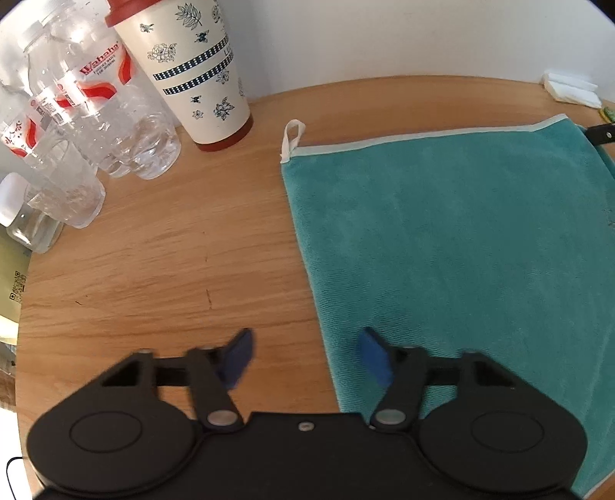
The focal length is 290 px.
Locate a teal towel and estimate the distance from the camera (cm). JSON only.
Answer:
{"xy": [453, 246], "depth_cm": 18.8}

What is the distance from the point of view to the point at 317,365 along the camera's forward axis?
0.177 m

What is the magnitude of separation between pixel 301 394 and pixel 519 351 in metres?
0.153

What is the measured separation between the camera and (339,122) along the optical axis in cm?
24.7

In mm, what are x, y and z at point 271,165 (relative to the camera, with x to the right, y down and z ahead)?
(-33, -87, 236)

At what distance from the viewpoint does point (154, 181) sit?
253 millimetres

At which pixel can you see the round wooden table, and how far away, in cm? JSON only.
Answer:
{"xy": [172, 249], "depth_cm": 22.2}

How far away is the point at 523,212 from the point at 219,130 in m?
0.271

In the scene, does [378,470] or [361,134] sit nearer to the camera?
[378,470]

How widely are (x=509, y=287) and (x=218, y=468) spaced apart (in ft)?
0.678

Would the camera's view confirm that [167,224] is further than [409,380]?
Yes

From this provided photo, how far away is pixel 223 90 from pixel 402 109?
17.1 cm

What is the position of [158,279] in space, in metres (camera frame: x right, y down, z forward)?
(-0.125, 0.011, 0.215)

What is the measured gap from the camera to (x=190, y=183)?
24.3cm

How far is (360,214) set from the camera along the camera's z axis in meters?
0.206

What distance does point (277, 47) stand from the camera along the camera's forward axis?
217 millimetres

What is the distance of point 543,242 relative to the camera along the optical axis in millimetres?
176

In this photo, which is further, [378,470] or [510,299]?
[510,299]

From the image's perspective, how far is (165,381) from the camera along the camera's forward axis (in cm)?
8.3

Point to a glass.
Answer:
(71, 192)

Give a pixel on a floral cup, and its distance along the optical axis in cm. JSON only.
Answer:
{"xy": [195, 73], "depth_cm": 16.4}
